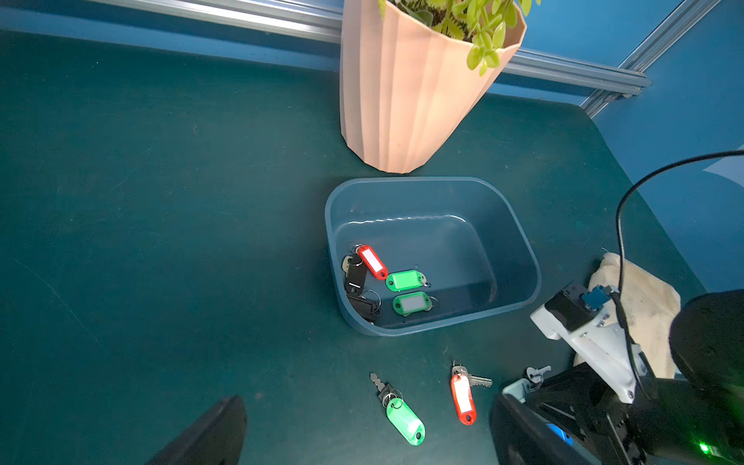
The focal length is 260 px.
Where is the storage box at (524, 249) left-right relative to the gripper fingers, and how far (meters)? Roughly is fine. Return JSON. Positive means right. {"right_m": 0.19}
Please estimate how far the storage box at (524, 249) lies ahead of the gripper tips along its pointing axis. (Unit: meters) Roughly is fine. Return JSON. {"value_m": 0.22}
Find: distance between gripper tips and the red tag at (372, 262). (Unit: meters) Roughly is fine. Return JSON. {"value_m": 0.21}
